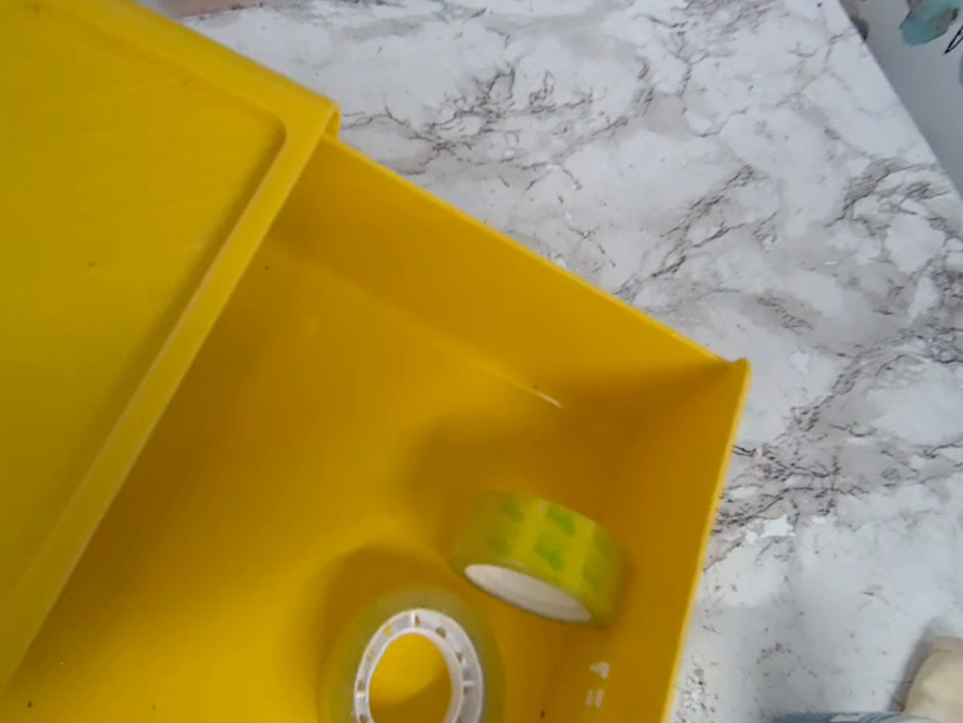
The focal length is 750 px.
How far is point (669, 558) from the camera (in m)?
0.186
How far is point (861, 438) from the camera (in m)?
0.465
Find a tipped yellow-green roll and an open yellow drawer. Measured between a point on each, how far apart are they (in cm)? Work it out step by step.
Tipped yellow-green roll: pixel (538, 556), depth ≈ 18.6 cm
Open yellow drawer: pixel (693, 531), depth ≈ 18.2 cm
Gap across the image ≈ 3.8 cm
Depth gap = 18.6 − 18.2 = 0.4 cm
Straight-line distance = √(gap across the image² + depth gap²) = √(3.8² + 0.4²) = 3.8 cm
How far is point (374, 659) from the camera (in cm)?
18.8
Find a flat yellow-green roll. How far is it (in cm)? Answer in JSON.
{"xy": [413, 689], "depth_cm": 19.8}
